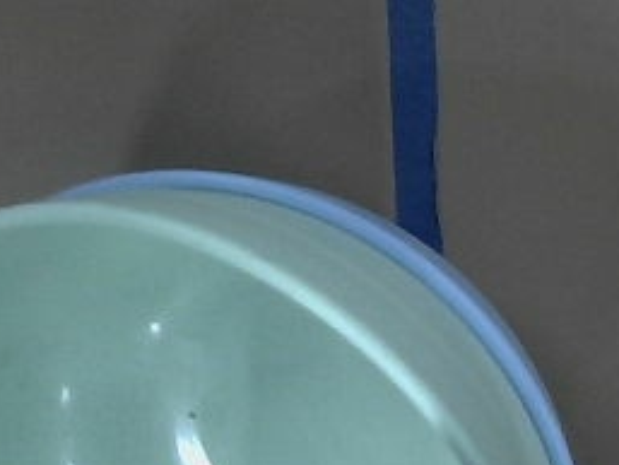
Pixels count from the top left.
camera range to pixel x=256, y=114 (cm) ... 25.0
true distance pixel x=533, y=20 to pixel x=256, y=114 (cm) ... 6.4
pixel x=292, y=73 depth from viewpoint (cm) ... 24.6
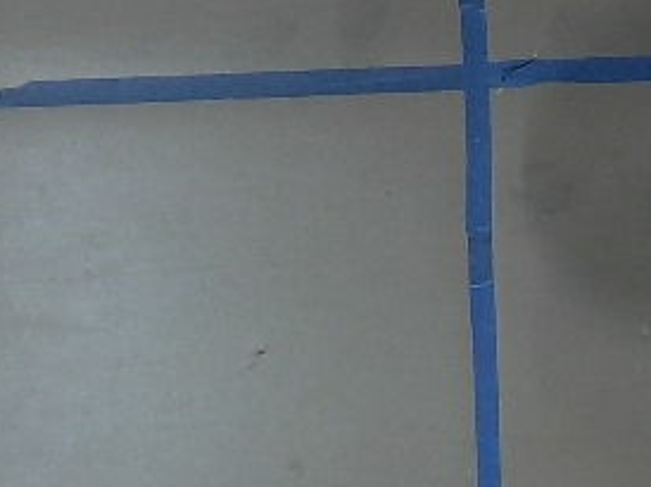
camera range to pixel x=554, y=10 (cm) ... 42.8
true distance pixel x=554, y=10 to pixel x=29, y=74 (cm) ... 20.7
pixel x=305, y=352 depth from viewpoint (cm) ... 46.7
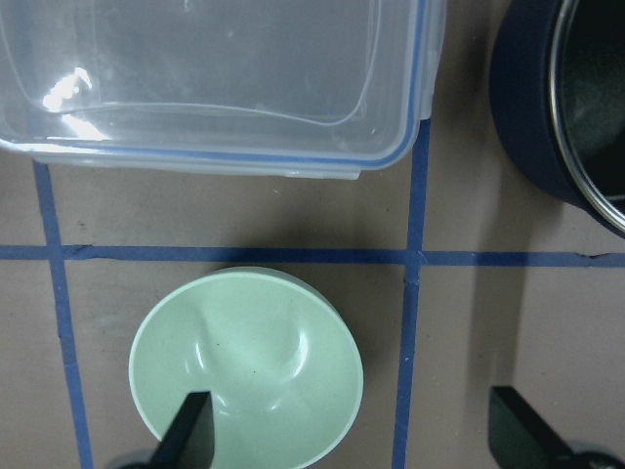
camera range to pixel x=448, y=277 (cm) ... 30.2
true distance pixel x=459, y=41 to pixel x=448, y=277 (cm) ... 14.6
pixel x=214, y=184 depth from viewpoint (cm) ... 29.0
